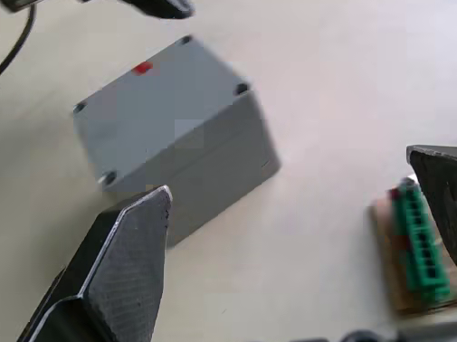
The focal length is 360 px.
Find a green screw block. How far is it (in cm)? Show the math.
Pixel: (421, 260)
Edges: (399, 185), (434, 304)
Apparent size = sqrt((434 - 399)^2 + (304 - 185)^2) = 124 px
True size ≈ 5.1 cm
Depth = focal length * true size / apparent size = 360 * 5.1 / 124 = 14.8 cm
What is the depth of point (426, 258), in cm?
14.6
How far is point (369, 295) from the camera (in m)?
0.162
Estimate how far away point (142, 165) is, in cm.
15.3
